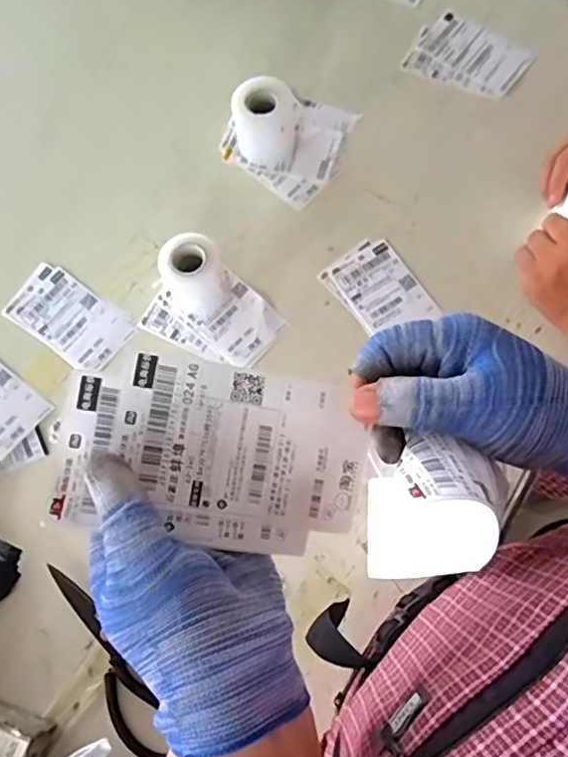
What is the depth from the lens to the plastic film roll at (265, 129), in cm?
68.8
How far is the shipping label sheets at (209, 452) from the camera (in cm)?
29.1
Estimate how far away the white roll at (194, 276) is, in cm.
62.9
